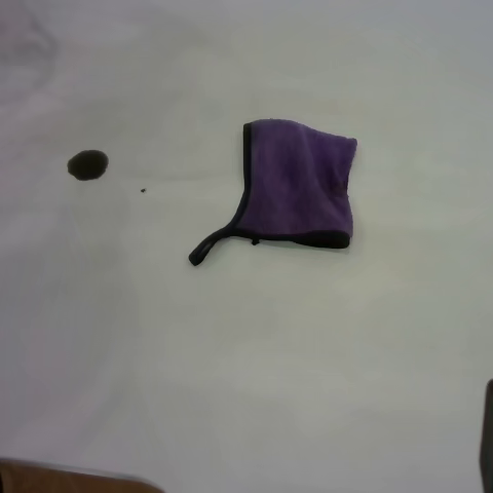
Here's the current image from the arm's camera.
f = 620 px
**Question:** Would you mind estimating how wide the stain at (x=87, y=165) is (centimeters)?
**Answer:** Something like 3.7 centimeters.

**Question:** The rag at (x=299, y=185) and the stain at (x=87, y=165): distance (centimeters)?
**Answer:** Somewhere around 19.9 centimeters.

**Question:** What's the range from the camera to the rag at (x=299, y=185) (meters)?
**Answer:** Depth: 0.569 meters.

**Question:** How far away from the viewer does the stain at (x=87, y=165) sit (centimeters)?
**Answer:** That's 58.5 centimeters.

